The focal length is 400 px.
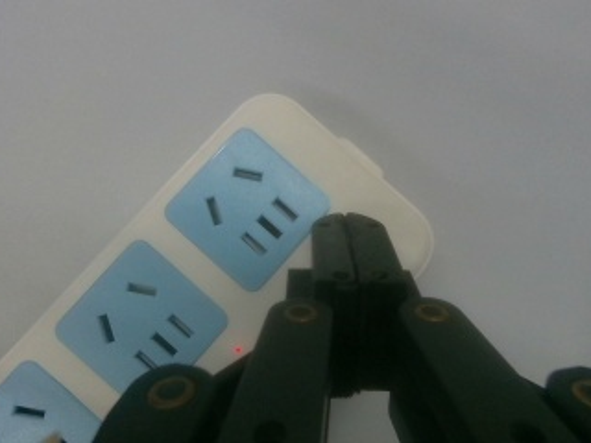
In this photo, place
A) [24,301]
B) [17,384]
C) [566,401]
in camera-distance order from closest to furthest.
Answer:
[566,401], [17,384], [24,301]

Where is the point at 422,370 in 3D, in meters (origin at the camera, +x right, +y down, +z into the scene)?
(0.020, 0.023, 0.062)

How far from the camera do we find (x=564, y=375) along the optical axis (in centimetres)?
5.7

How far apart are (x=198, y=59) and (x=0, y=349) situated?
4.72 inches

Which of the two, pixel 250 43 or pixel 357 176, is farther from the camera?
pixel 250 43

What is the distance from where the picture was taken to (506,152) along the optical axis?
5.72 inches

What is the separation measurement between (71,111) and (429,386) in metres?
0.14

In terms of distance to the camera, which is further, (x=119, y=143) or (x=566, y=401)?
(x=119, y=143)

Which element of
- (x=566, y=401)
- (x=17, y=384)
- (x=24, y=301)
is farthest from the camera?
(x=24, y=301)

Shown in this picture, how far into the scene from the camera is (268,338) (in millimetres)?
66

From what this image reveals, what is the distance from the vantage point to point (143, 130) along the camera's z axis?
0.14 m

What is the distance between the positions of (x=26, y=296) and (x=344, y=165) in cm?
11.5

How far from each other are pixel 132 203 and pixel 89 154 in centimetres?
2.3

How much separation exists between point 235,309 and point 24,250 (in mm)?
83

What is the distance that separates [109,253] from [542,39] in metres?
0.17

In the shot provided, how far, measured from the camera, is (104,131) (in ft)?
0.47

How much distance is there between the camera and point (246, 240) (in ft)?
0.36

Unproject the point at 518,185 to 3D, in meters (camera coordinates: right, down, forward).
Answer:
(0.082, -0.013, 0.144)

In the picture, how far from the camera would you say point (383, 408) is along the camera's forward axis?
13.6 centimetres

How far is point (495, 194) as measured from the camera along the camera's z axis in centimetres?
14.4

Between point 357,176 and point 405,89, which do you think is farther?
point 405,89

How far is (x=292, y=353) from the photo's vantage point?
0.06m

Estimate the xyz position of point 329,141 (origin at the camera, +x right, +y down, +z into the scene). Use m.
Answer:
(0.010, -0.023, 0.114)
